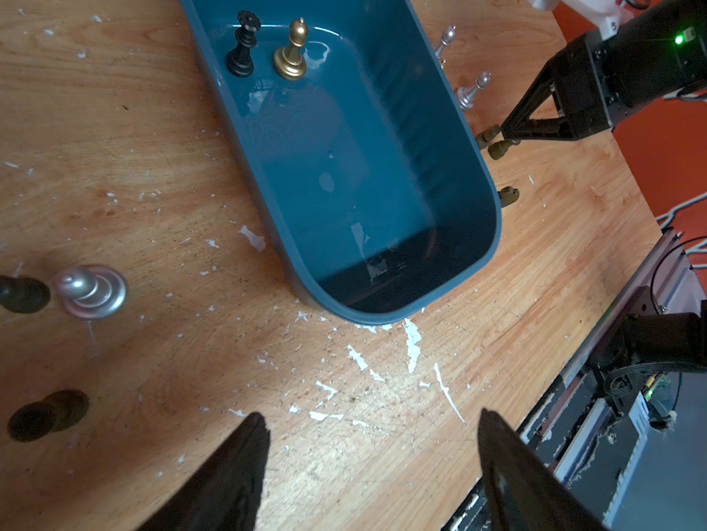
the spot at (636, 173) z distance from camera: 53.7 cm
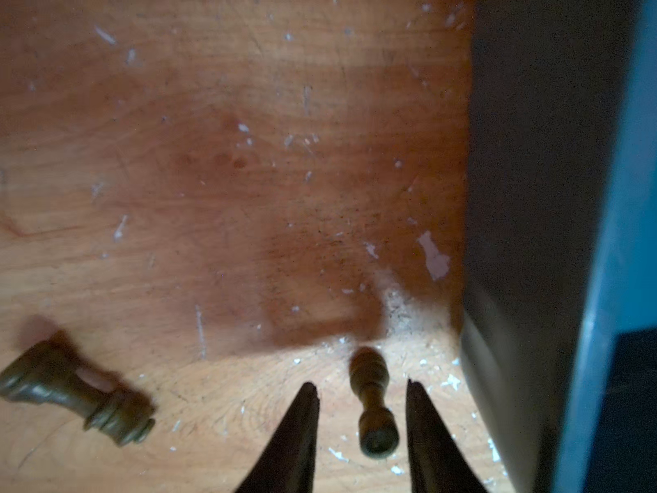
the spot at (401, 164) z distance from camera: 9.3 cm
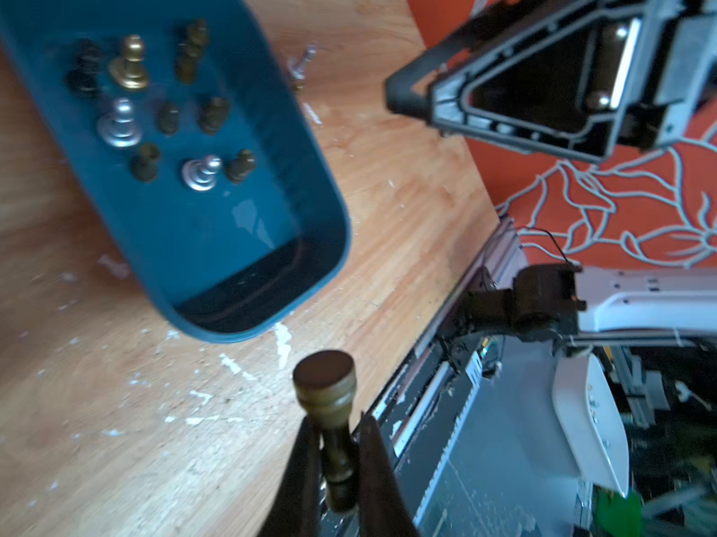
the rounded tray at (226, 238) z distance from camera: 25.1 cm
